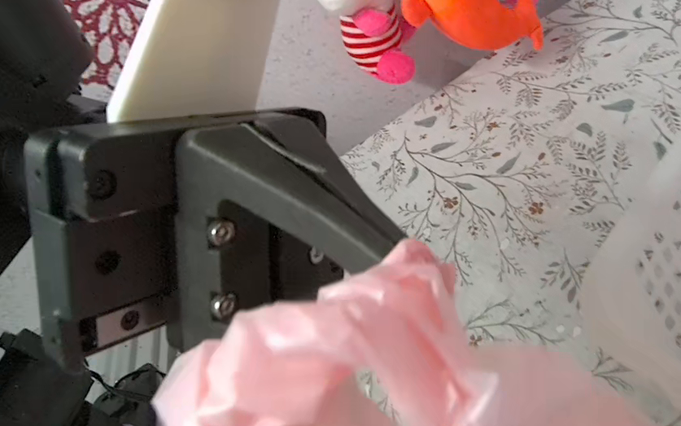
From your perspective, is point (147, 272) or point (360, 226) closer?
point (360, 226)

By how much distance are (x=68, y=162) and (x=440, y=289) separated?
0.336 feet

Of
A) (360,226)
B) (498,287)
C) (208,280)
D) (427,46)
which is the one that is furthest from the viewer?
(427,46)

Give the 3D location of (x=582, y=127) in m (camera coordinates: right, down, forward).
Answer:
(0.236, -0.077, 0.499)

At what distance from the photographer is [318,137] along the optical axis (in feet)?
0.532

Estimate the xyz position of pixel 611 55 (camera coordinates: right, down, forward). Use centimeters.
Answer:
(29.2, -15.7, 54.4)

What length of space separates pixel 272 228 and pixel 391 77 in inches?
19.72

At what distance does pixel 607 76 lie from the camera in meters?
0.526

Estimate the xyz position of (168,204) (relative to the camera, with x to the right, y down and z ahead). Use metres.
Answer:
(-0.047, -0.003, 0.161)

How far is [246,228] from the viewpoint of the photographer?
16.2cm

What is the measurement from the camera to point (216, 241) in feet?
0.514

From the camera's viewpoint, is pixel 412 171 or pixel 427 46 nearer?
pixel 412 171

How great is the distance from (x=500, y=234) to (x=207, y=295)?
352 millimetres

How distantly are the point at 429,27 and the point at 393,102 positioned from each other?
0.114 m

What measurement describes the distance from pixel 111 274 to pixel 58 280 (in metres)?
0.012

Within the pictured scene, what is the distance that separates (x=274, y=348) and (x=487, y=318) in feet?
1.152

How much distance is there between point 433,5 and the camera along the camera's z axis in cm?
53.3

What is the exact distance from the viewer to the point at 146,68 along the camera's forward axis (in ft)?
0.530

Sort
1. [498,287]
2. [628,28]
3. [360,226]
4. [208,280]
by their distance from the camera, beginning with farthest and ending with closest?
[628,28] → [498,287] → [208,280] → [360,226]

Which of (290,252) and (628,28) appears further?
(628,28)

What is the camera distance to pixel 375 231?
14.1 centimetres

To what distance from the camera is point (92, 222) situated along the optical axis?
6.07 inches

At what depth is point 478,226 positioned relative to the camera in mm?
488
